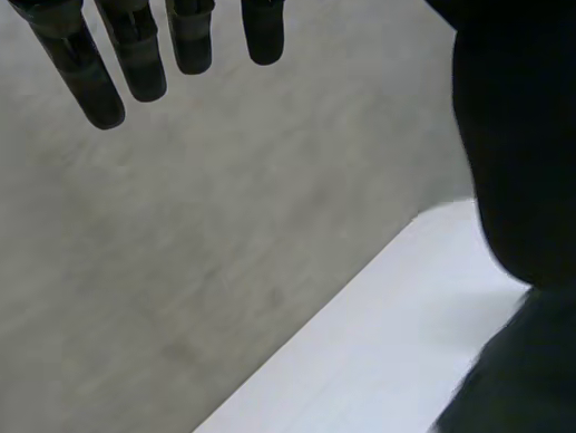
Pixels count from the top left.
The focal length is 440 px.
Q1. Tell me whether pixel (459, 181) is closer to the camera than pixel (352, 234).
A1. No.

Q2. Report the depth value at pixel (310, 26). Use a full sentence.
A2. The range from the camera to pixel (310, 26) is 89.3 cm.

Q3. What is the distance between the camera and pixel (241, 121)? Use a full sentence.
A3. Measured from the camera, pixel (241, 121) is 75.6 cm away.

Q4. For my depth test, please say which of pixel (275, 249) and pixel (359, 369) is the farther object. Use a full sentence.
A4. Between pixel (275, 249) and pixel (359, 369), the object deeper in the scene is pixel (275, 249).

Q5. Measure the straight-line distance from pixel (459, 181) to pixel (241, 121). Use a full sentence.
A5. The straight-line distance between pixel (459, 181) and pixel (241, 121) is 60.5 cm.

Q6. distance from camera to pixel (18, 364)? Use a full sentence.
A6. Pixel (18, 364) appears at a camera distance of 51.1 cm.

